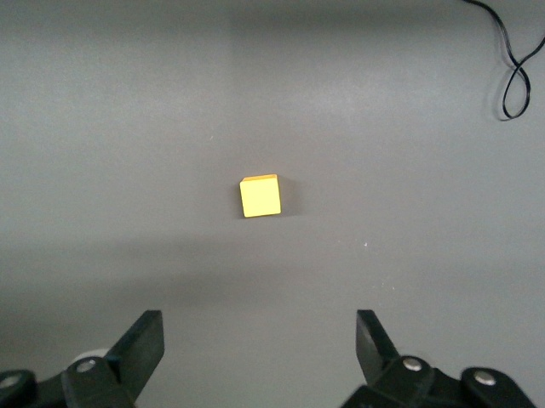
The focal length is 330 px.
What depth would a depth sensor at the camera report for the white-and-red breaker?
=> The camera can't see the white-and-red breaker from here.
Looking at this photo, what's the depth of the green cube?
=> I don't see a green cube.
Point to the yellow cube, then give the depth in cm.
=> 260,195, 44.8 cm
how far away is the point at 18,135 from the point at 361,272
=> 56.2 cm
